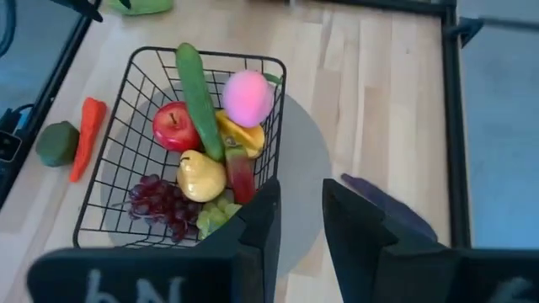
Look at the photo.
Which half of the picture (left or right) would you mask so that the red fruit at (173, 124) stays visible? Right
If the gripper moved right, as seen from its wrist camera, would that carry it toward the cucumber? No
